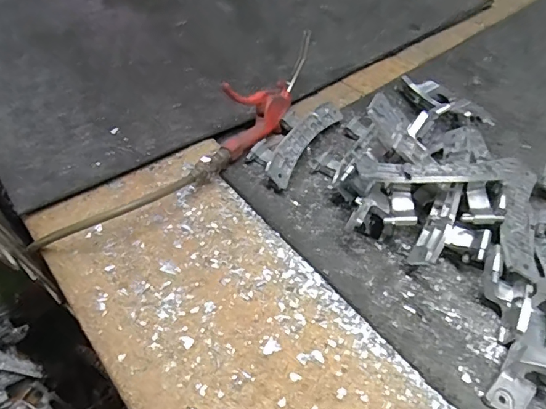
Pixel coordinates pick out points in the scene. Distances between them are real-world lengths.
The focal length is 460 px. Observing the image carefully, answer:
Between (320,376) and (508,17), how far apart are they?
0.691 meters

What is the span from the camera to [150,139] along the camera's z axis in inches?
21.89

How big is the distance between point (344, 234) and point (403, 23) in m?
0.461

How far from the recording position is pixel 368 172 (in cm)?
43.6

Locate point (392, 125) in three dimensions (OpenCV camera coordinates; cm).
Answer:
(11.7, -7.7, 45.2)

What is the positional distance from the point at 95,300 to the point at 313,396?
21.2 centimetres

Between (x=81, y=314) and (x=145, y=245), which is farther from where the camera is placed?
(x=145, y=245)

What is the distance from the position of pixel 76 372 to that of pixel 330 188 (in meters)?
0.728

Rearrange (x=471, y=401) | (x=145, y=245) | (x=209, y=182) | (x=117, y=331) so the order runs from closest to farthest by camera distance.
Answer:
1. (x=471, y=401)
2. (x=117, y=331)
3. (x=145, y=245)
4. (x=209, y=182)

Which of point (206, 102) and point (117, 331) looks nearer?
point (117, 331)

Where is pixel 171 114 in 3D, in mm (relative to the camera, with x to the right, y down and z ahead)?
(-129, -115, 588)

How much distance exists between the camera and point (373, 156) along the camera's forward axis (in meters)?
0.472

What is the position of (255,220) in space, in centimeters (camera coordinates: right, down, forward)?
(-1.9, 1.7, 48.7)

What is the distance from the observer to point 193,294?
1.396 feet

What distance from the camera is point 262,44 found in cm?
70.9

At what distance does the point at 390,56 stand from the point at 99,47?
43.6 centimetres

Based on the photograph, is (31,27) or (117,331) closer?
(117,331)

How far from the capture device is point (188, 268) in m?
0.445

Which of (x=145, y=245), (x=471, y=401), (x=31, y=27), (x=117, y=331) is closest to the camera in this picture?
(x=471, y=401)

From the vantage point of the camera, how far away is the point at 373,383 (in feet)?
1.230

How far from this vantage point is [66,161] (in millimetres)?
535

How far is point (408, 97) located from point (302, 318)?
36.1 cm

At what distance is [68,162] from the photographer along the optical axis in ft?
1.747
